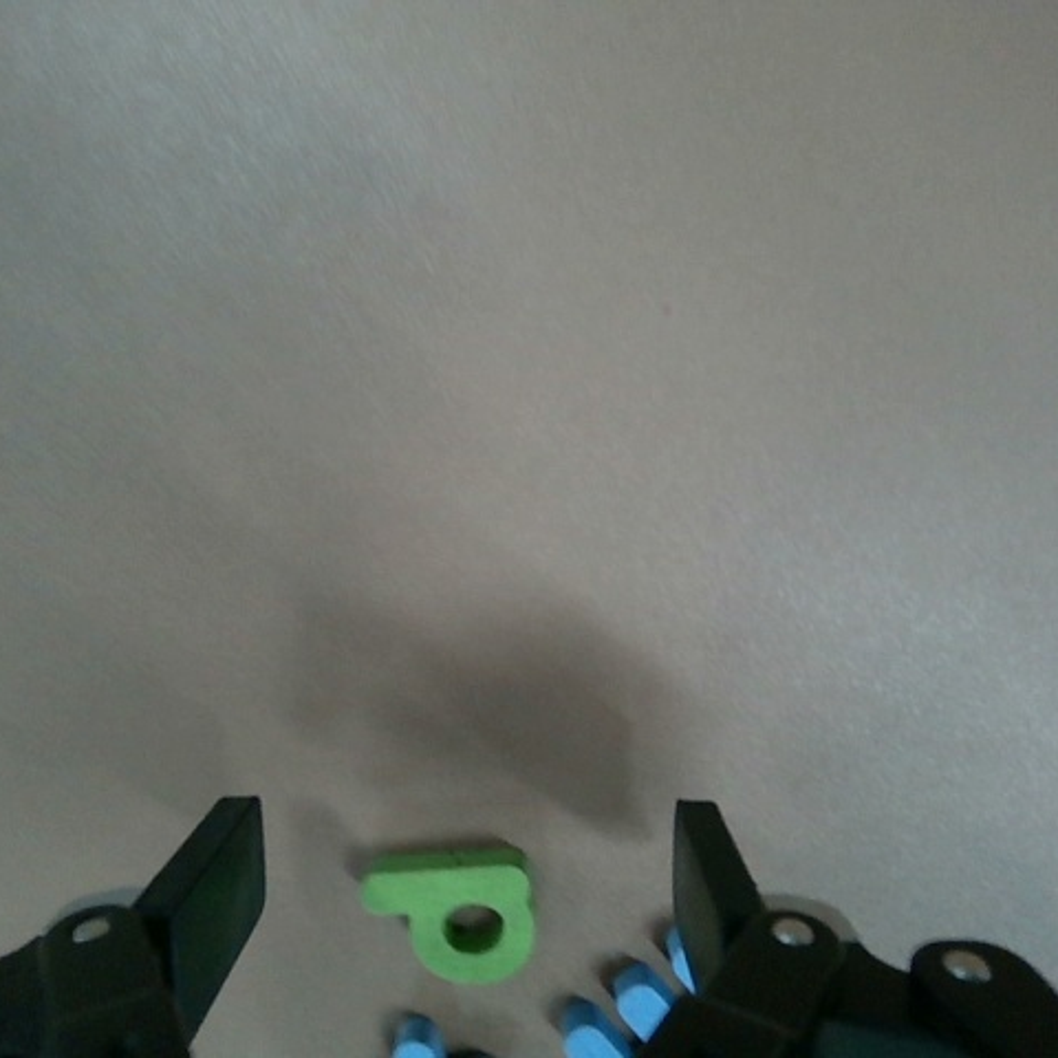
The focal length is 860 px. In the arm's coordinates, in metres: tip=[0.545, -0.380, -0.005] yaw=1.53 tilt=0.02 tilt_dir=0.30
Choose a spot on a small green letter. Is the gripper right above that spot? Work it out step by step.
Small green letter: at (466, 902)
Where the gripper would land: (466, 861)
Error right in the image ≈ 0.000 m
Error up in the image ≈ -0.006 m
Image right, in the arm's axes = (cos(yaw), sin(yaw)) = (cos(1.53), sin(1.53)) = (0.041, 0.999)
Image up, in the arm's axes = (-sin(yaw), cos(yaw)) = (-0.999, 0.041)
Move = error right * image right + error up * image up = 0.000 * (0.041, 0.999) + (-0.006) * (-0.999, 0.041) = (0.006, 0.000) m
Target = tip + move = (0.545, -0.380) + (0.006, 0.000) = (0.551, -0.380) m
Distance to move = sqrt(0.006^2 + 0.000^2) = 0.006 m
Lined up (within 0.02 m)? 0.006 < 0.02, so yes
